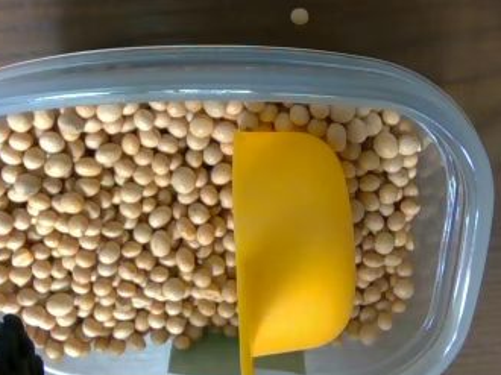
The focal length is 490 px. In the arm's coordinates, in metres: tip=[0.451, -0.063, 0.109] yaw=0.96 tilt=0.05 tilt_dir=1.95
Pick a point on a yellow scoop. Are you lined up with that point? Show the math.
Yellow scoop: at (293, 236)
Going straight down, the gripper lands at: (262, 248)
Gap right in the image: about 0.010 m
Gap up in the image: about 0.002 m
Image right, in the arm's axes = (cos(yaw), sin(yaw)) = (cos(0.96), sin(0.96)) = (0.574, 0.819)
Image up, in the arm's axes = (-sin(yaw), cos(yaw)) = (-0.819, 0.574)
Move = gap right * image right + gap up * image up = 0.010 * (0.574, 0.819) + 0.002 * (-0.819, 0.574) = (0.004, 0.009) m
New position = tip + move = (0.451, -0.063) + (0.004, 0.009) = (0.455, -0.054) m
Distance to move = sqrt(0.004^2 + 0.009^2) = 0.010 m
Lined up (within 0.02 m)? 0.010 < 0.02, so yes
